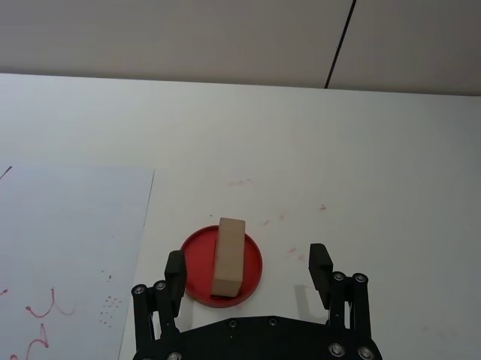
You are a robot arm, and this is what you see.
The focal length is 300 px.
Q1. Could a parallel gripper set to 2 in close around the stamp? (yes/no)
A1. Yes.

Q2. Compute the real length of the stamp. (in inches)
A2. 2.1

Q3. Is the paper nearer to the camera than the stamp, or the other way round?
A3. stamp

